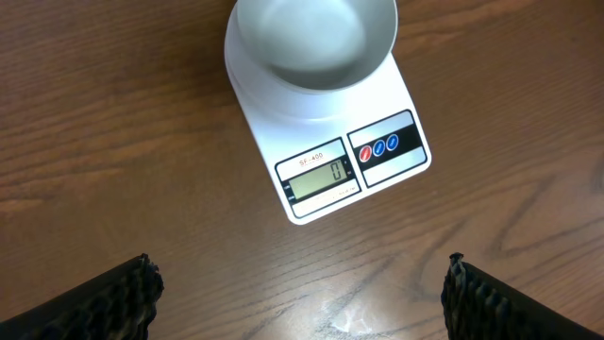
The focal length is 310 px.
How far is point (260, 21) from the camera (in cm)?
25.6
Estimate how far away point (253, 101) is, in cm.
27.5
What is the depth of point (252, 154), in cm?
29.7
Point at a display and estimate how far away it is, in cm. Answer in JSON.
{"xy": [326, 175], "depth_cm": 28.5}
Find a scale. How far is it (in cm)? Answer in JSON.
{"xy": [341, 138], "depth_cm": 28.5}
